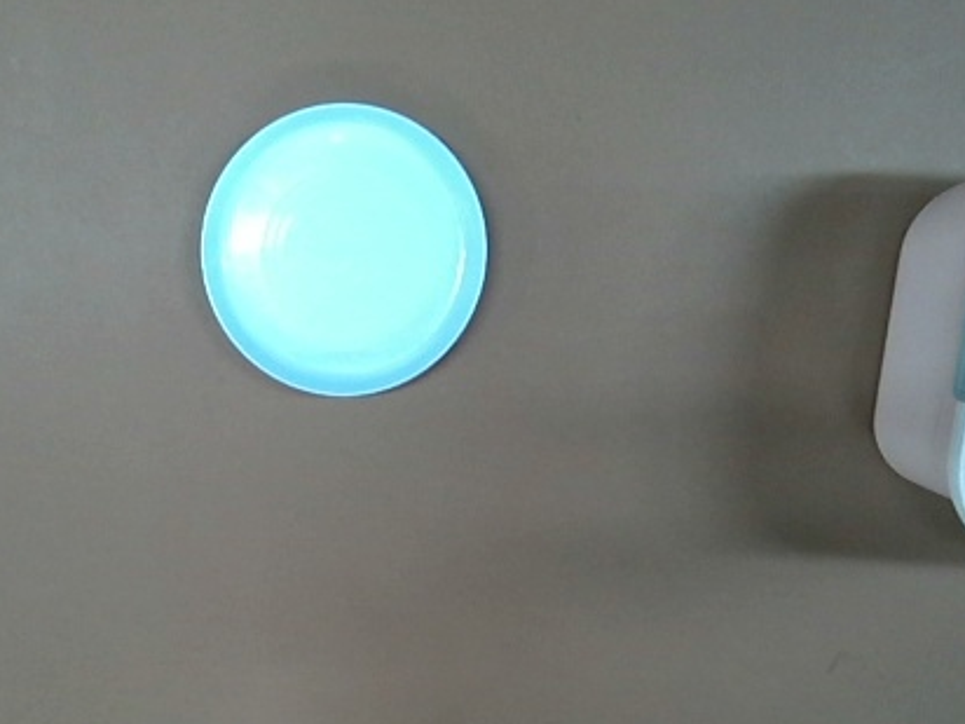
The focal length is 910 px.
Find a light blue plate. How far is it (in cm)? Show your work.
Pixel: (345, 251)
Endpoints: (344, 104), (344, 394)
Size in pixels = 394 - 104 = 290 px
True size ~ 18.5 cm
Depth = focal length * true size / size in pixels = 910 * 18.5 / 290 = 58.1 cm
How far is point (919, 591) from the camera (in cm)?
64.0
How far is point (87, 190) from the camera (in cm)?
60.3
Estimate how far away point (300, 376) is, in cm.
61.0
